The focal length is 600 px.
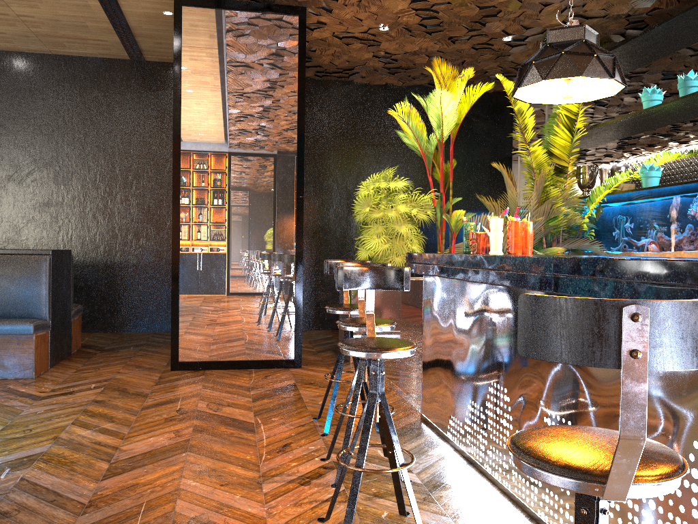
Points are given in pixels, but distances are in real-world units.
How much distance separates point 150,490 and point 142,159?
20.4 feet

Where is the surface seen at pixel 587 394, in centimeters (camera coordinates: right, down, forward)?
(90, 50, 228)

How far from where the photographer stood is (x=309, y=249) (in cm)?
877

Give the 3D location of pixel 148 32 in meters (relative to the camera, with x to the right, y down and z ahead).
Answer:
(-2.39, -2.73, 7.19)

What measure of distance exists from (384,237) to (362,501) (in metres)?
3.59

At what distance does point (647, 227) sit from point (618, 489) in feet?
19.4

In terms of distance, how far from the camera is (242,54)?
19.2 ft

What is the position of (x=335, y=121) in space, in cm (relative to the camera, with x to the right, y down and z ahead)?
(-20, -205, 879)

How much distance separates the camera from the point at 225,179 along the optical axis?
5.84m

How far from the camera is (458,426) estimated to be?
364 cm

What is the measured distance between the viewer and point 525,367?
2.76 meters

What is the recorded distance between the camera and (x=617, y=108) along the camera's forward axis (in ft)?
33.4

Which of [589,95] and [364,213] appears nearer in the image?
[589,95]

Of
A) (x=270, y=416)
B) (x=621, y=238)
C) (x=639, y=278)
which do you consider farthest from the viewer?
(x=621, y=238)

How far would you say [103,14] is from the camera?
21.9 ft

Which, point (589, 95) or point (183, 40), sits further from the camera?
point (183, 40)

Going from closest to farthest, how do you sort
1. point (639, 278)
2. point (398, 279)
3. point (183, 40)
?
point (639, 278)
point (398, 279)
point (183, 40)

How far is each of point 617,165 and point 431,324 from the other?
4.21 metres

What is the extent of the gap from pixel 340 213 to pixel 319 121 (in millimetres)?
1353

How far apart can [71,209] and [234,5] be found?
12.9ft

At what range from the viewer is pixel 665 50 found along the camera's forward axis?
6.67 m

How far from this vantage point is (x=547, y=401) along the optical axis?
2571 millimetres

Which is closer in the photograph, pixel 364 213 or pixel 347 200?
pixel 364 213
